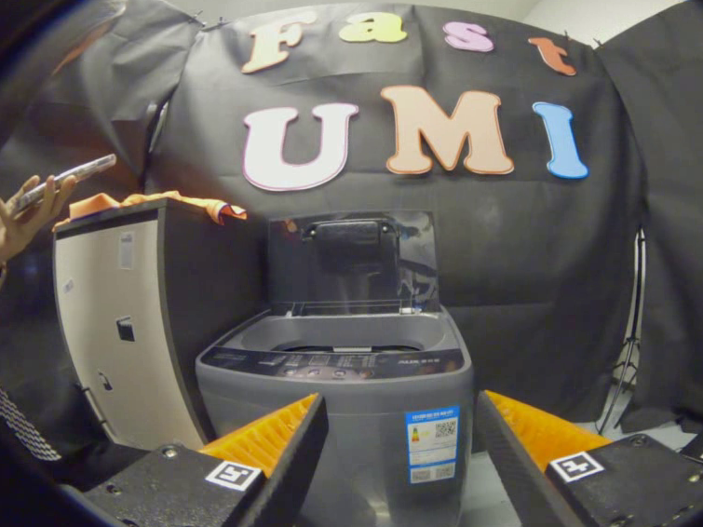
The actual distance between the spot at pixel column 523, row 226 and the spot at pixel column 388, row 197 is close to fourteen inches.
The actual distance between the spot at pixel column 479, row 120 and the spot at pixel column 378, row 421 is close to thirty-two inches.
The actual distance between the spot at pixel column 541, row 134 and the spot at pixel column 186, row 149 is close to forty inches.
From where the picture was taken, the spot at pixel column 523, row 226 is about twenty-seven inches away.
As far as I can tell, the spot at pixel column 186, row 149 is twenty-eight inches from the camera.
